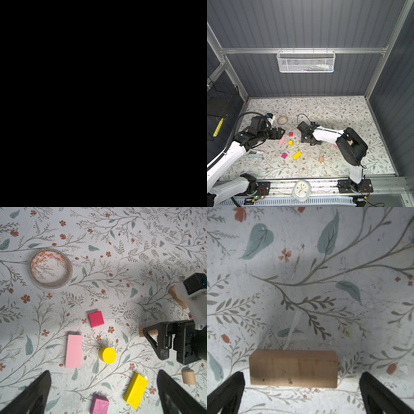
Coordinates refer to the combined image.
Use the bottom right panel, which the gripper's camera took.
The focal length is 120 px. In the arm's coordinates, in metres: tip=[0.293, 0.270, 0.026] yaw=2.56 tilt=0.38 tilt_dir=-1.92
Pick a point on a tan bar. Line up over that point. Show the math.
Tan bar: at (294, 368)
Going straight down, the gripper lands at: (302, 373)
Offset right in the picture ≈ -0.006 m
Offset up in the picture ≈ 0.004 m
Picture right, in the arm's axes = (cos(yaw), sin(yaw)) = (cos(2.56), sin(2.56)) = (-0.836, 0.549)
Picture up, in the arm's axes = (-sin(yaw), cos(yaw)) = (-0.549, -0.836)
Move = offset right · picture right + offset up · picture up = -0.006 · (-0.836, 0.549) + 0.004 · (-0.549, -0.836) = (0.003, -0.007) m
Target = tip + move = (0.293, 0.270) + (0.003, -0.007) = (0.296, 0.263) m
Distance to move = √(0.003² + (-0.007)²) = 0.008 m
Lined up already (within 0.02 m)? 0.008 < 0.02, so yes
